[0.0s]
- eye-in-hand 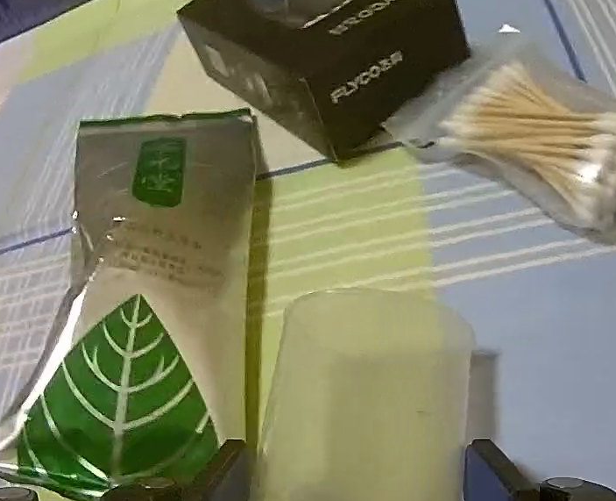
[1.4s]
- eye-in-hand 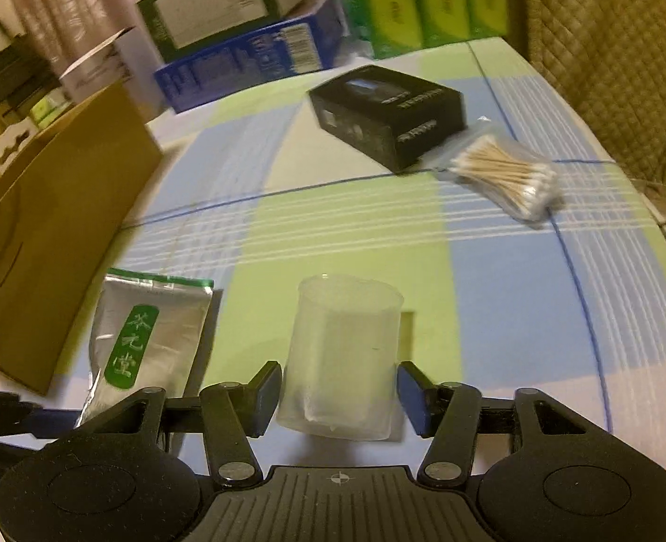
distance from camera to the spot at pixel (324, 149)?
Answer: 31.7cm.
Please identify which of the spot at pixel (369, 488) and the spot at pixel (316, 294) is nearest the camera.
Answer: The spot at pixel (369, 488).
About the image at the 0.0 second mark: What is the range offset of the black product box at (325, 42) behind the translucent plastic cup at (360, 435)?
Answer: 12.4cm.
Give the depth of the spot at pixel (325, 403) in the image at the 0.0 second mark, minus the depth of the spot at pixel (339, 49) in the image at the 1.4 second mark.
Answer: -34.8cm.
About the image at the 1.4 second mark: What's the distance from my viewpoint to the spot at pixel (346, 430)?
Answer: 12.0cm.
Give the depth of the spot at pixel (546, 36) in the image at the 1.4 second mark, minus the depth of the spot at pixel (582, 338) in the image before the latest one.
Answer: 23.7cm.
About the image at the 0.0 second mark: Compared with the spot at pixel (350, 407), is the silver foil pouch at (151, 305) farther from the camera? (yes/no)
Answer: Yes.
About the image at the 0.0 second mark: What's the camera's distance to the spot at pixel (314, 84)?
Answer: 24.6cm.
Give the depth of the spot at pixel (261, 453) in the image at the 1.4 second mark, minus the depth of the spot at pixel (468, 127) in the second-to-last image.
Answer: -7.9cm.
